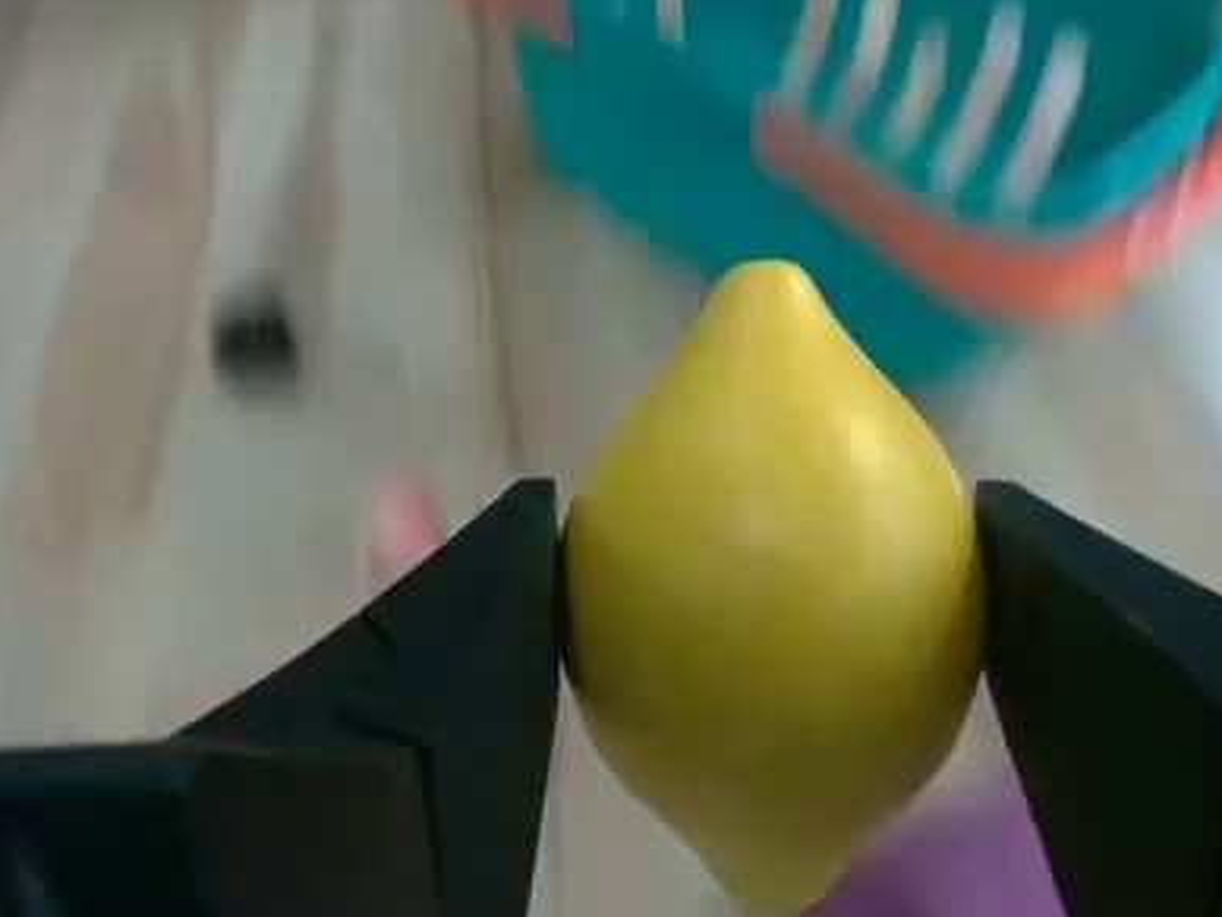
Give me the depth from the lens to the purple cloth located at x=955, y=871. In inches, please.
7.9
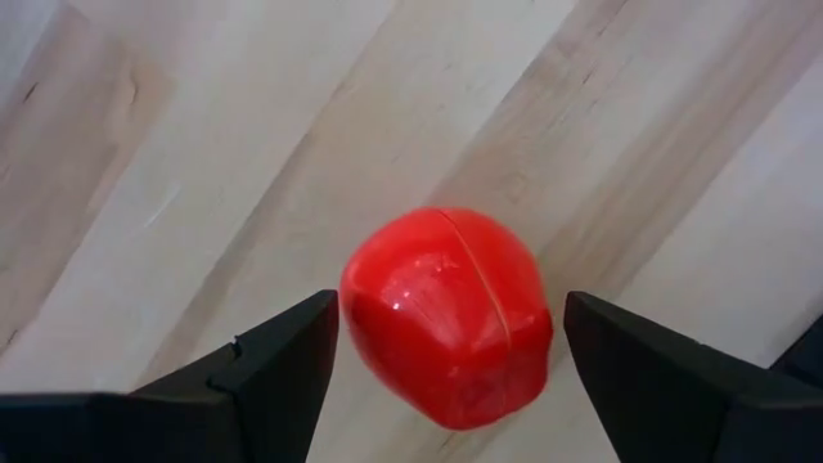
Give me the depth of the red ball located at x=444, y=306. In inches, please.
3.8
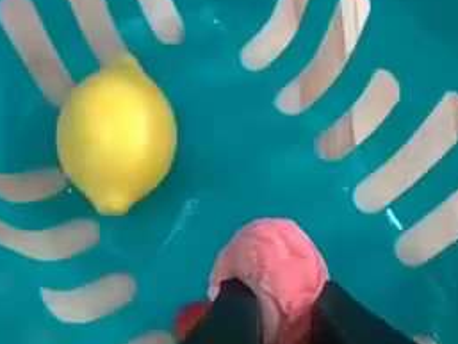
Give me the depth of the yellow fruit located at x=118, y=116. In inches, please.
7.9
